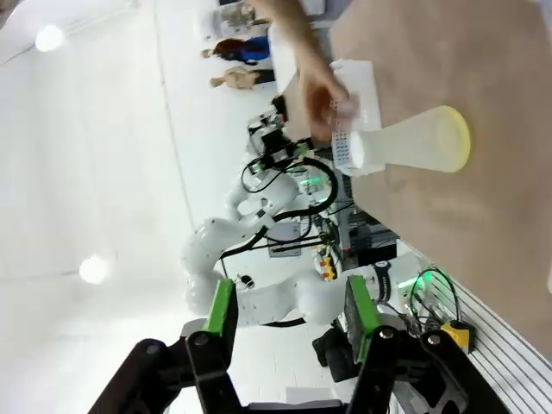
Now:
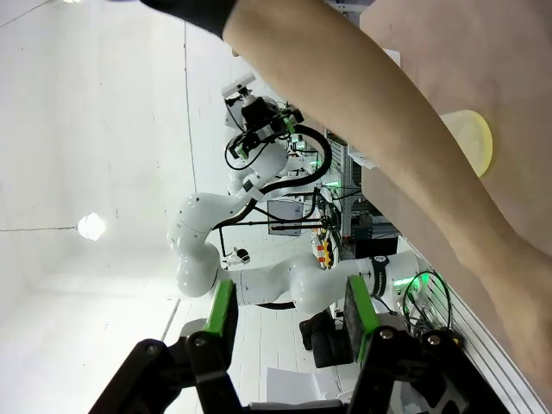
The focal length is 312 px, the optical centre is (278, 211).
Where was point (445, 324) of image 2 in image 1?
[454, 318]
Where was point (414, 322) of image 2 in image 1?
[424, 320]
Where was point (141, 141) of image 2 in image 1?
[133, 181]
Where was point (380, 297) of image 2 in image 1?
[387, 302]
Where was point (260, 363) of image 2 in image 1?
[278, 383]
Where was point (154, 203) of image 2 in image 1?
[153, 240]
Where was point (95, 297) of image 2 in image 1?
[105, 340]
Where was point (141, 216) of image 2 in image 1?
[141, 254]
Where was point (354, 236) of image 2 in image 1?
[354, 248]
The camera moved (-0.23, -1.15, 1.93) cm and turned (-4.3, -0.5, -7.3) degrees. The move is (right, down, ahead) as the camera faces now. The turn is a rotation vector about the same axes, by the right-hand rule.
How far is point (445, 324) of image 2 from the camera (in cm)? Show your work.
In image 1: (454, 318)
Lens distortion: too large to triangulate
Estimated depth: about 71.1 cm
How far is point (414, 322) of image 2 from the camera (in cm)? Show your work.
In image 1: (424, 320)
Lens distortion: too large to triangulate
Estimated depth: about 84.7 cm
